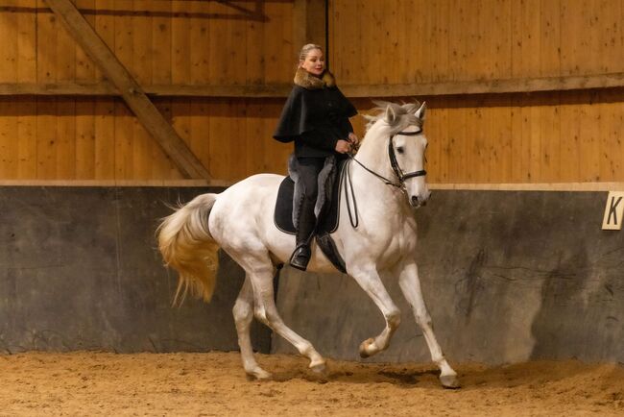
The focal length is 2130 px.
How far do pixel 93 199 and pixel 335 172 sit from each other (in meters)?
4.67

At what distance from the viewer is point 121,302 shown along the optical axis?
64.3 ft

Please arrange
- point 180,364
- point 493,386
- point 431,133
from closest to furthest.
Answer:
point 493,386 < point 180,364 < point 431,133

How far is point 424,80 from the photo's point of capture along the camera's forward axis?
22.9 metres

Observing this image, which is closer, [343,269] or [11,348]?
[343,269]

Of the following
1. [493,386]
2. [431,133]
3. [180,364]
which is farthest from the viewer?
[431,133]

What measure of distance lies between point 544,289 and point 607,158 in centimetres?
505

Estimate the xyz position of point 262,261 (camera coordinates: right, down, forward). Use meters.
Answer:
(-0.38, 0.41, 16.45)

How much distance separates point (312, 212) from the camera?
15575 mm

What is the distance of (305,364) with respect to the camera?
18258 mm

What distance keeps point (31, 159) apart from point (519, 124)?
5.24 m

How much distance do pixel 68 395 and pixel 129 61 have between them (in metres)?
8.91

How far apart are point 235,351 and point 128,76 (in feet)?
14.4

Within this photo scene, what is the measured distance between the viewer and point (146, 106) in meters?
23.1

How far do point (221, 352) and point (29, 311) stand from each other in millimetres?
1811

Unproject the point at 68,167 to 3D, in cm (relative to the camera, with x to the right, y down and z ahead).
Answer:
(-262, -44, 2293)

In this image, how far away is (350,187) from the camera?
50.5 ft

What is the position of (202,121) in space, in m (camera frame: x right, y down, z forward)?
(-1.22, -0.97, 23.69)

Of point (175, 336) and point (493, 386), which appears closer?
point (493, 386)

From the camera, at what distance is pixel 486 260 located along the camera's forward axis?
1672cm

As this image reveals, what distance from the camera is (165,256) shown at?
56.5 feet

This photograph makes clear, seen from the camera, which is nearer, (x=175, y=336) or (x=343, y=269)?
(x=343, y=269)

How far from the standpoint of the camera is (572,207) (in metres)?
15.8
